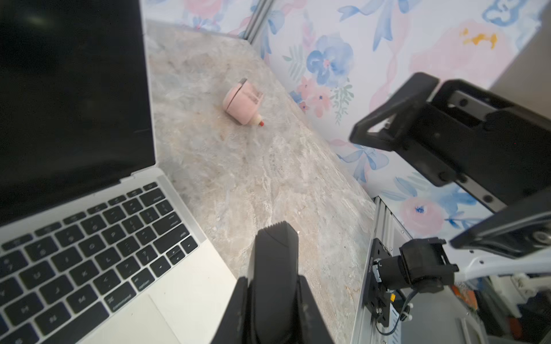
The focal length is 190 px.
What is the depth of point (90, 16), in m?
0.154
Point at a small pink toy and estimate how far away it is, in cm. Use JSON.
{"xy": [241, 104], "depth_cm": 40.1}
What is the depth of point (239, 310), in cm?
7.0
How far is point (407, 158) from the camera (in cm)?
18.8
